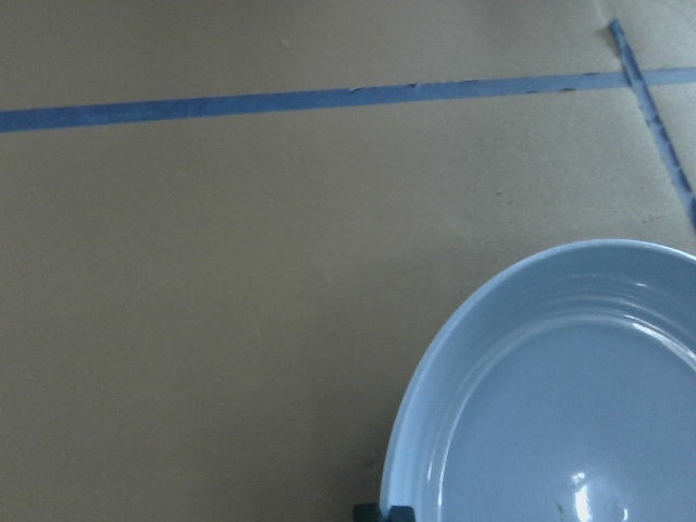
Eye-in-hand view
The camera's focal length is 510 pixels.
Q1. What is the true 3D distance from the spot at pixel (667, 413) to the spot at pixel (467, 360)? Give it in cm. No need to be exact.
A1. 9

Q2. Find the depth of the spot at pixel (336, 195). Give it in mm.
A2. 221

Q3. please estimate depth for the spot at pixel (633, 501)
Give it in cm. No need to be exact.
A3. 20

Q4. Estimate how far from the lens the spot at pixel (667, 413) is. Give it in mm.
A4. 207

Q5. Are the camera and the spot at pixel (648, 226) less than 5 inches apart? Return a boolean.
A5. False

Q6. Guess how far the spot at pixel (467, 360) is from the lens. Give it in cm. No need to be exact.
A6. 19

